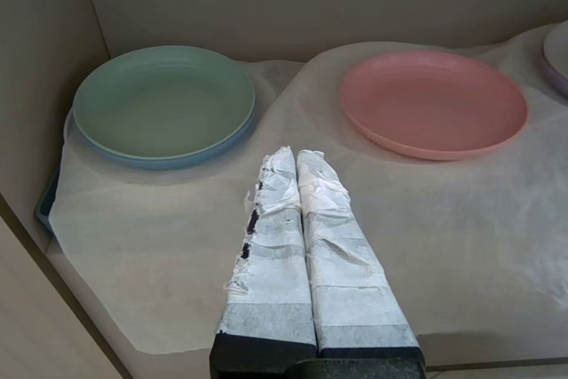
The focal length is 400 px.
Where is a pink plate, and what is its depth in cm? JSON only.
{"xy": [433, 101], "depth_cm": 47.1}
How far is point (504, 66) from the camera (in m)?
0.493
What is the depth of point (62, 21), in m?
0.487
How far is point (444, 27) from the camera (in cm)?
60.9
